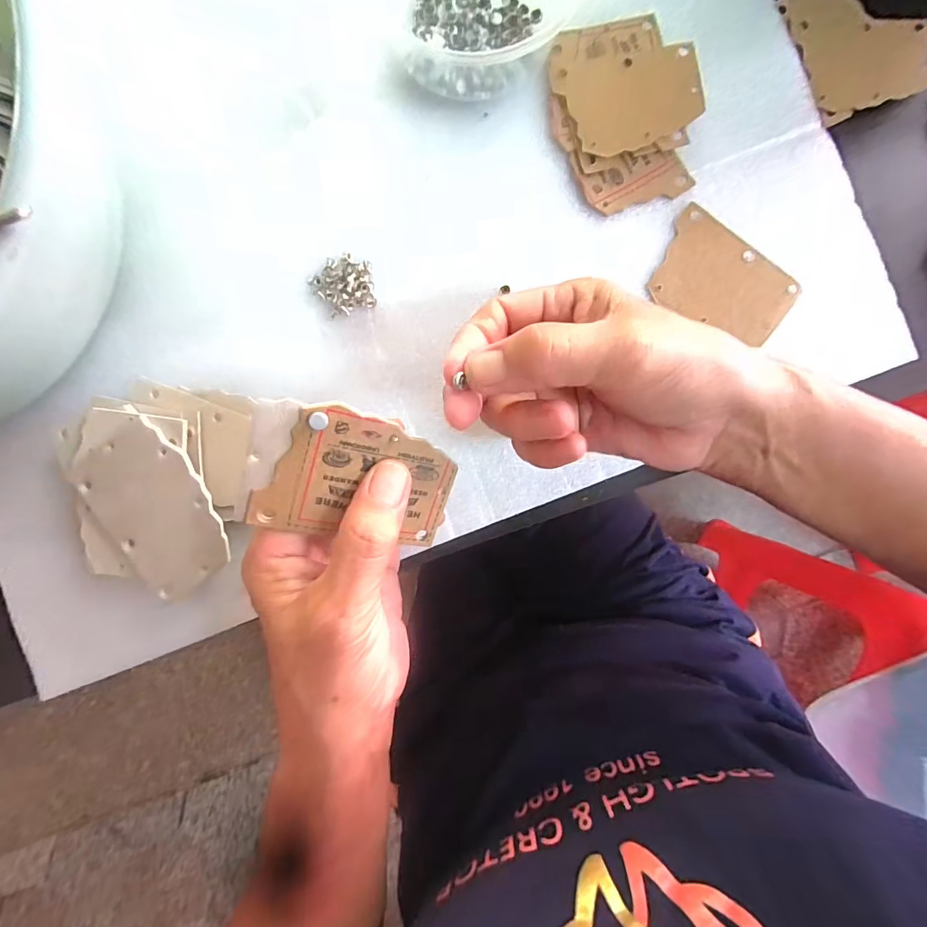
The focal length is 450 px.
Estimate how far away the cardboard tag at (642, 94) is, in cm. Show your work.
Endpoints: (568, 114), (701, 80)
Physical span ≈ 7.5 cm
Span in the image = √((701 − 568)² + (114 − 80)²) = 137 px
Depth = focal length × physical span ÷ span in the image = 450 × 7.5 ÷ 137 = 24.6 cm
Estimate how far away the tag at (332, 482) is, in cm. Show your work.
Endpoints: (253, 491), (433, 542)
Physical span ≈ 7.7 cm
Span in the image = √((433 − 253)² + (542 − 491)²) = 187 px
Depth = focal length × physical span ÷ span in the image = 450 × 7.7 ÷ 187 = 18.5 cm
